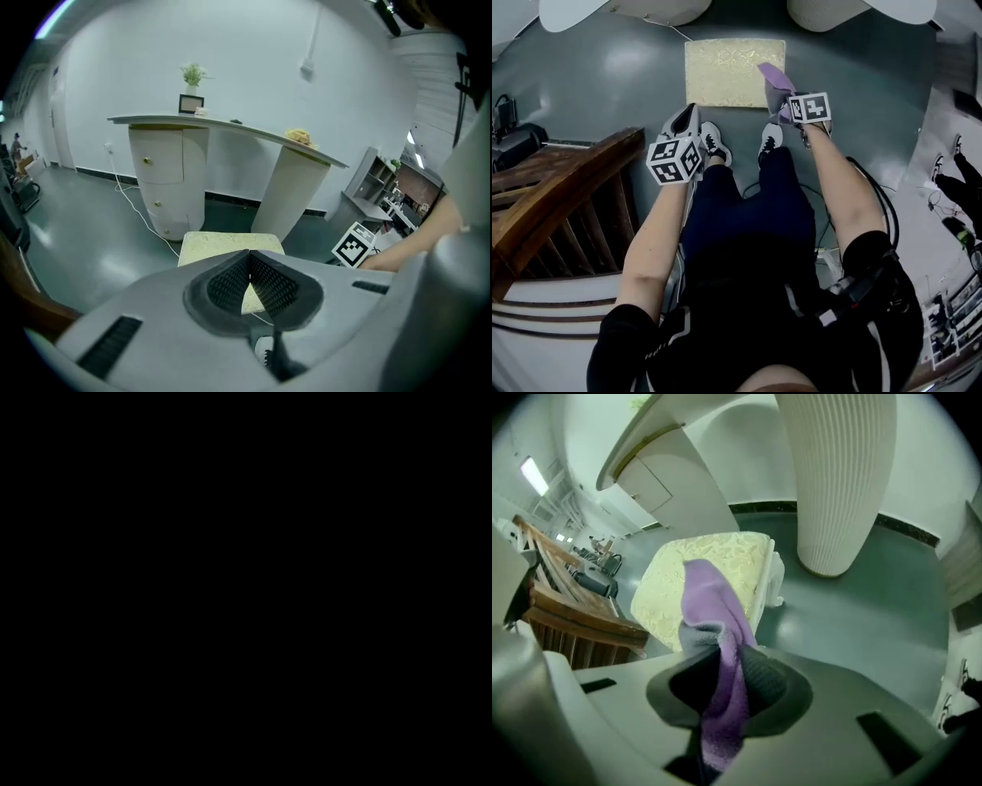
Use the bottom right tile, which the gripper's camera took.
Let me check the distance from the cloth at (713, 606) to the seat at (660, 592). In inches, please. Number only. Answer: 7.0
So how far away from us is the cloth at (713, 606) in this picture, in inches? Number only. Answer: 4.9
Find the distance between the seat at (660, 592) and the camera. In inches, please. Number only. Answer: 9.2
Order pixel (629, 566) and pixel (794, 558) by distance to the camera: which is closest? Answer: pixel (794, 558)
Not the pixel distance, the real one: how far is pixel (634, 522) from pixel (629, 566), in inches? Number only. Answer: 41.2
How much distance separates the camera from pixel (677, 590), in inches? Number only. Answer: 8.5
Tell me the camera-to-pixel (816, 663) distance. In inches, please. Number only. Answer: 2.5
